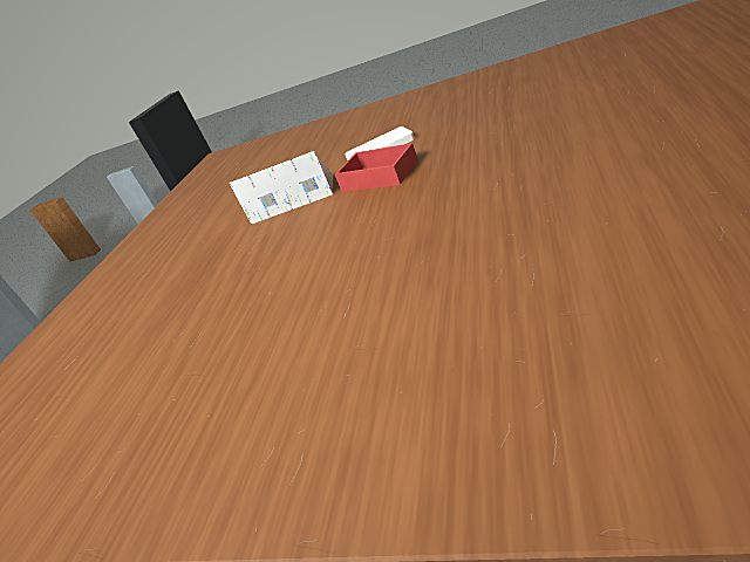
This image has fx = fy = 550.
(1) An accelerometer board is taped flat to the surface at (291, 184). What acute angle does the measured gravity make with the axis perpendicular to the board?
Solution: roughly 90 deg
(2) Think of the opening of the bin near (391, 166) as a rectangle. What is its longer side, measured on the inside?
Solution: roughly 7.9 cm
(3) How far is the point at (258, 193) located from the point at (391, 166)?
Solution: roughly 17.6 cm
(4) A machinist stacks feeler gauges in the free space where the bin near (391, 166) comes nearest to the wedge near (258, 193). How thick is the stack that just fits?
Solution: roughly 1.2 cm
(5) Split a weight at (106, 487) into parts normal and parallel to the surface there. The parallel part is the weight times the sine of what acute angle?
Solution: roughly 0 deg
